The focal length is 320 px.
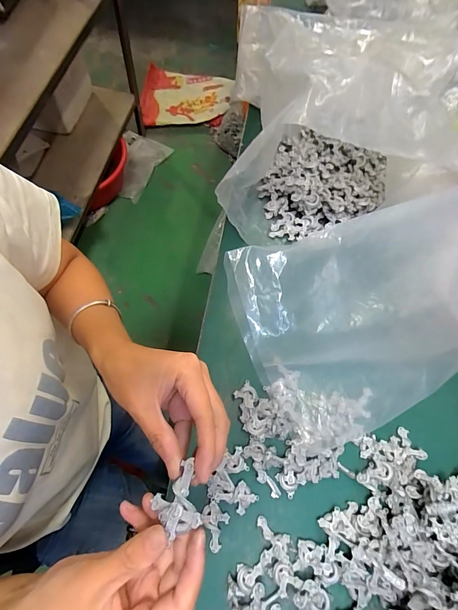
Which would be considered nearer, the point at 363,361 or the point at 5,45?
the point at 363,361

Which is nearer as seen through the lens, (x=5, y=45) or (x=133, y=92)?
(x=5, y=45)

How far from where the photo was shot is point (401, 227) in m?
0.374

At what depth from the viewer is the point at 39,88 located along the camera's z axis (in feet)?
2.819

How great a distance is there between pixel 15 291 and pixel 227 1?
104.01 inches

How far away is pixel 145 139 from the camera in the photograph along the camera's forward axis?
1.553 meters

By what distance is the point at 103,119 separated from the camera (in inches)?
51.31

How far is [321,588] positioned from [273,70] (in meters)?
0.609

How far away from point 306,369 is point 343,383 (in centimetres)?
5.0

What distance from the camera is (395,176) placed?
612 mm

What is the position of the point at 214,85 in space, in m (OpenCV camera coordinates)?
(-0.085, -1.118, 1.671)

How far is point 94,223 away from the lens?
1353 millimetres

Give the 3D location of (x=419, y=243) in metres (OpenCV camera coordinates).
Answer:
(0.209, -0.066, 0.377)

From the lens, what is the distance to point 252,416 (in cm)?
39.3

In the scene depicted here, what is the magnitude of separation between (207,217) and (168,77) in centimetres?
100.5

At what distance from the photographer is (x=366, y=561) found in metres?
0.340

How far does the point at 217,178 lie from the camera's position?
146.7 centimetres

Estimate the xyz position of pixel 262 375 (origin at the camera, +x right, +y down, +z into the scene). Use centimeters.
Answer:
(4.1, 9.1, 40.5)

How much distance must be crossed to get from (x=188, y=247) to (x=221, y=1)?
1.841 meters

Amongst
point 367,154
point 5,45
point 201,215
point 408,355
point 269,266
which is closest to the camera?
point 269,266

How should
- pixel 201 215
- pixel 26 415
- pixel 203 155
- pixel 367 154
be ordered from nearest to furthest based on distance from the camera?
1. pixel 26 415
2. pixel 367 154
3. pixel 201 215
4. pixel 203 155

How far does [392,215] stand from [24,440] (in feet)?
1.368

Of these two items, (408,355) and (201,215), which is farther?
(201,215)
